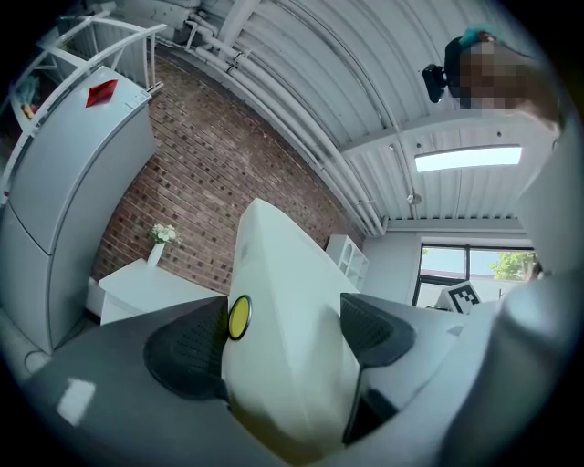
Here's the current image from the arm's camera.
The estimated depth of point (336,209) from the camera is 2.15 m.
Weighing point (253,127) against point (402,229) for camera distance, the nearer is point (253,127).
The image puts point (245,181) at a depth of 1.25 m.
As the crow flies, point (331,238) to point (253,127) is 1.72 m.
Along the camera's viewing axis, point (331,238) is 1.91 m out.
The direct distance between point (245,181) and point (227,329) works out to 1.35 m.
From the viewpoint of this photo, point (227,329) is 0.08 m away.
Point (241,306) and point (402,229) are 3.10 m apart.
